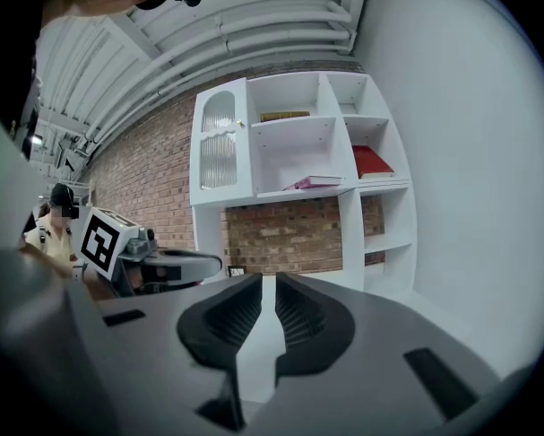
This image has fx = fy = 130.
[request] So how far away from us is the spot at pixel <248, 141> in this picture?
[A] 0.258m [B] 0.505m [C] 0.990m
[reply] [B] 0.505m
[request] So how far away from us is the spot at pixel <291, 258> in this picture?
[A] 0.811m [B] 0.385m
[reply] [A] 0.811m
[request] So how far away from us is the spot at pixel <289, 168> in this picture?
[A] 0.072m [B] 0.729m [C] 0.337m [D] 0.156m
[reply] [B] 0.729m
[request] So how far away from us is the spot at pixel <196, 107> in this picture?
[A] 0.908m [B] 0.313m [C] 0.184m [D] 0.533m
[reply] [D] 0.533m
[request] So how far away from us is the spot at pixel <308, 224> in this picture?
[A] 0.264m [B] 0.790m [C] 1.366m [D] 0.457m
[reply] [B] 0.790m
[request] So how far away from us is the spot at pixel <160, 109> in this picture?
[A] 1.466m [B] 0.941m
[reply] [B] 0.941m
[request] Along the viewing direction, how far away is the spot at pixel <385, 135>?
[A] 0.061m [B] 0.121m [C] 0.477m [D] 0.241m
[reply] [C] 0.477m
[request] How far is the spot at pixel <248, 141> to the spot at pixel <308, 224>?
[A] 0.287m [B] 1.070m [C] 0.555m
[reply] [C] 0.555m
